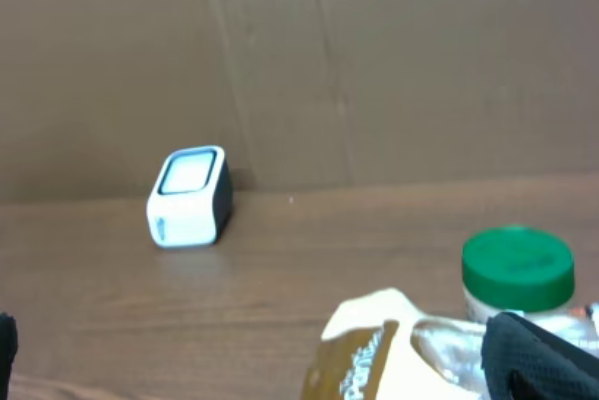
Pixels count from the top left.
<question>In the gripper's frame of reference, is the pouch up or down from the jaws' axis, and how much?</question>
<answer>Should be 0.138m down.</answer>
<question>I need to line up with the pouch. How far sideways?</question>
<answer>My estimate is 0.068m right.</answer>
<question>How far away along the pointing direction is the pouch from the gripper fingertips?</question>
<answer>Roughly 0.121m.</answer>
